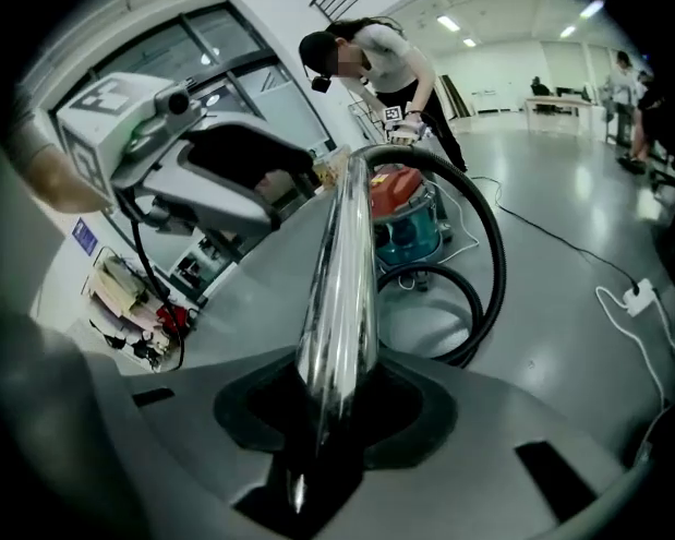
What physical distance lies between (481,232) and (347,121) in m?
3.01

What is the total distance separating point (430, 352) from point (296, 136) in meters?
3.31

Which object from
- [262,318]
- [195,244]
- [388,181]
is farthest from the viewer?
[195,244]

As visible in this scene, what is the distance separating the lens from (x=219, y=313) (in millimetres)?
1548

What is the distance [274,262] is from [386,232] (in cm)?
137.1

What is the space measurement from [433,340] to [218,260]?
2.92m

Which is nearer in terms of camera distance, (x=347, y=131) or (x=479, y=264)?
(x=479, y=264)

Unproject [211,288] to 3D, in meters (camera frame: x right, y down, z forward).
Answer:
(-1.967, 0.295, 2.190)

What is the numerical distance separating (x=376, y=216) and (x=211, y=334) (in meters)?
1.82

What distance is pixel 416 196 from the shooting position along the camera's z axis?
0.50 meters

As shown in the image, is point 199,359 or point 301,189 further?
point 301,189

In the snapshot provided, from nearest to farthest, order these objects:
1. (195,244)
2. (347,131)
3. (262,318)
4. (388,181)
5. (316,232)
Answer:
(388,181)
(262,318)
(316,232)
(195,244)
(347,131)

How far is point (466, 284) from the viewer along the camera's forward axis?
0.48 m

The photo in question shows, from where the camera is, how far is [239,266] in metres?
2.23

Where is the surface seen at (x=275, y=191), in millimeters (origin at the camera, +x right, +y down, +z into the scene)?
(-1003, -1268, 2417)

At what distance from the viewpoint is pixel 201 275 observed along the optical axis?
223.3 cm

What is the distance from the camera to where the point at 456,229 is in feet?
2.53

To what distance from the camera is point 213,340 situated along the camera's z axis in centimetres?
125.0

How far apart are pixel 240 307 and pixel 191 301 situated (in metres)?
1.39

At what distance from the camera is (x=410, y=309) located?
64.4 cm

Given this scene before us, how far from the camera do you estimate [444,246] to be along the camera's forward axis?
0.75m

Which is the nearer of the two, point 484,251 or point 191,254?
point 484,251

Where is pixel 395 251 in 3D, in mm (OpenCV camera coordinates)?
(239, -77, 660)
